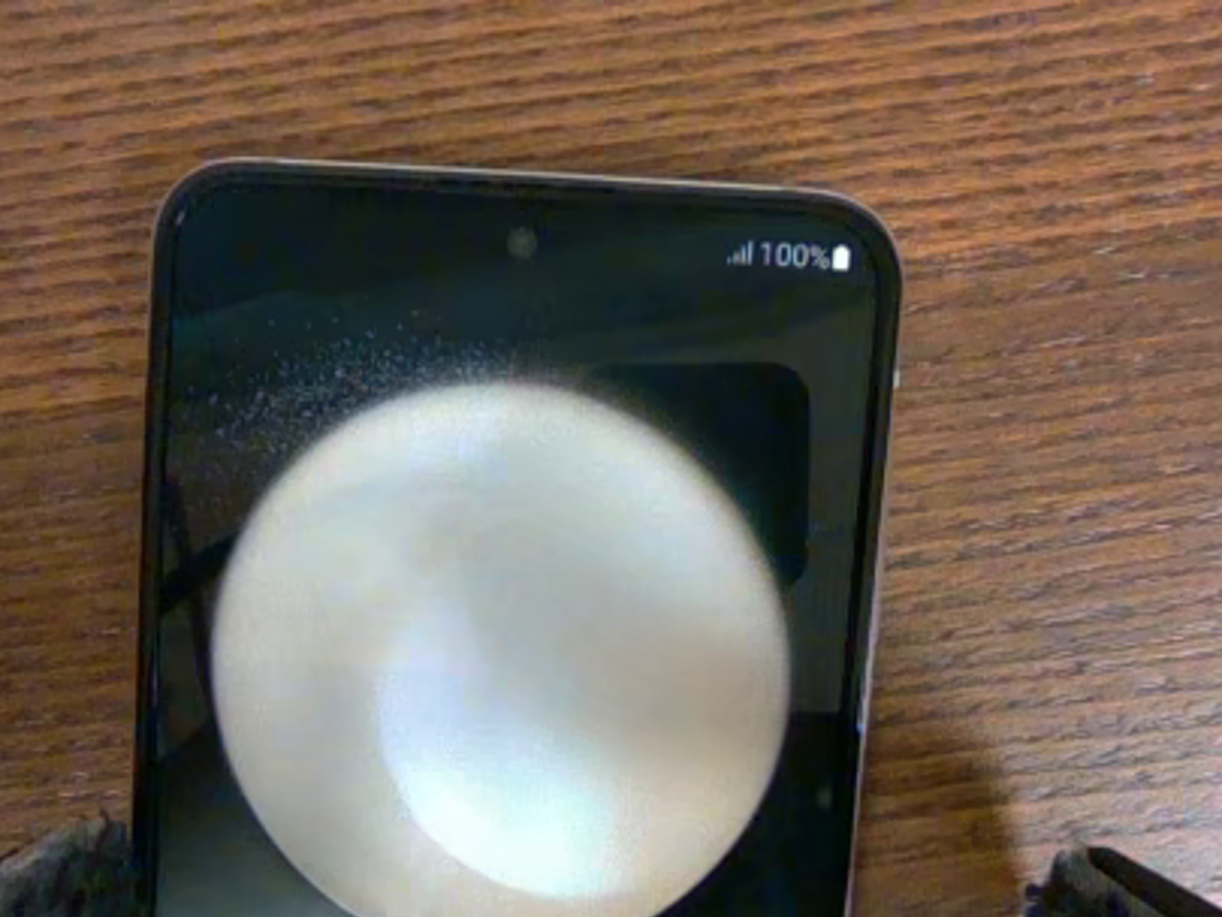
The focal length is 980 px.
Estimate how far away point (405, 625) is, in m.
0.10
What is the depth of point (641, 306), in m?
0.09
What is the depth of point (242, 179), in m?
0.09
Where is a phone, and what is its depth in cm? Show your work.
Position in the image: (366, 285)
Edge pixels: (140, 620), (869, 648)
Span in pixels = sqrt((869 - 140)**2 + (648 - 620)**2) = 730 px
Physical span ~ 7.2 cm
Distance from the camera = focal length * physical span / span in pixels = 980 * 7.2 / 730 = 9.7 cm
